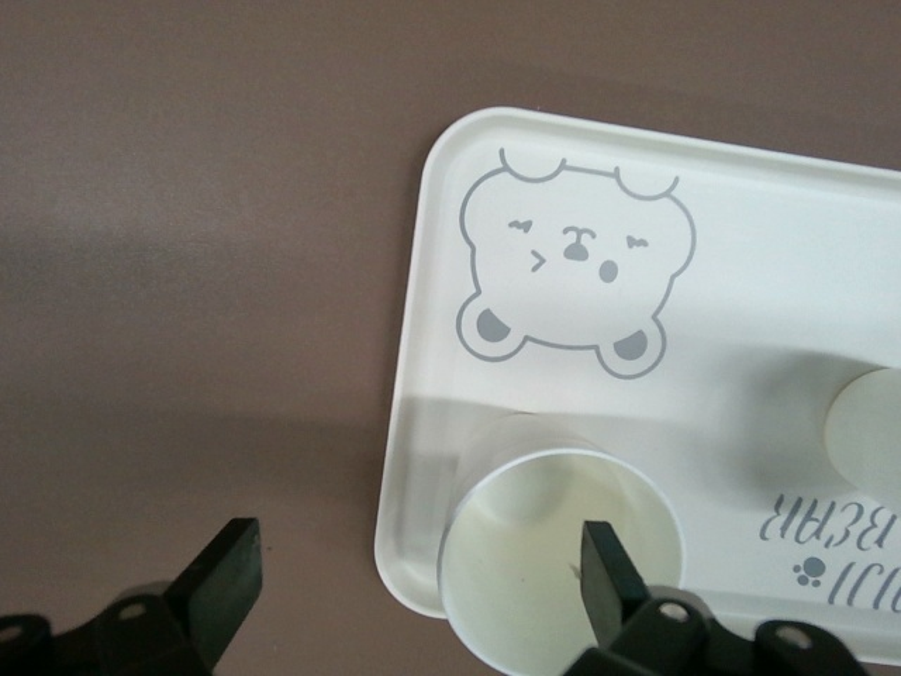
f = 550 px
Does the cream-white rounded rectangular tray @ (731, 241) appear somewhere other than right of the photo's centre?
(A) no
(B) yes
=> (A) no
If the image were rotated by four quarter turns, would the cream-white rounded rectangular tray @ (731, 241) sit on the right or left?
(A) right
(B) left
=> (A) right
